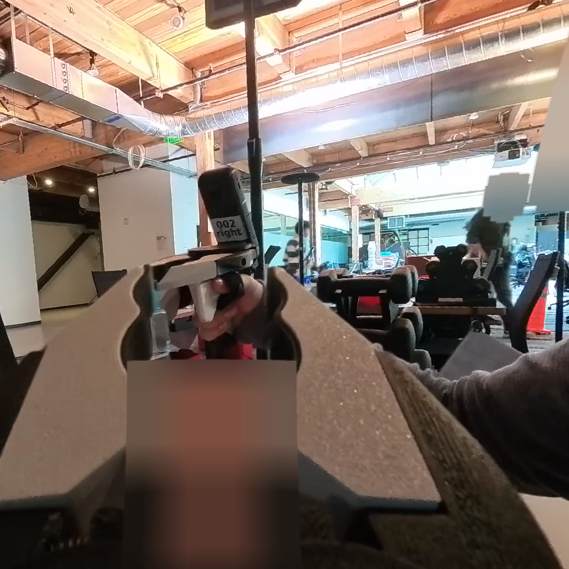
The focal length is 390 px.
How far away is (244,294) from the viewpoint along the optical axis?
39.3 centimetres

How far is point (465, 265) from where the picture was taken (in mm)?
2049

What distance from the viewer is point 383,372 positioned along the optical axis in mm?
92

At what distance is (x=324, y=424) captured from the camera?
0.076 meters

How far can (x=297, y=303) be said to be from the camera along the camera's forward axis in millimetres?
114

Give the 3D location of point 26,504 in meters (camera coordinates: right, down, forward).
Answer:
(-0.041, 0.035, 0.053)

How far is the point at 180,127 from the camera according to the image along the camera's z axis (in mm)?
4648

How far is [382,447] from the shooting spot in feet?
0.241

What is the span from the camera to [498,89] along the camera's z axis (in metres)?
4.126

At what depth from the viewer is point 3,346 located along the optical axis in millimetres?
849
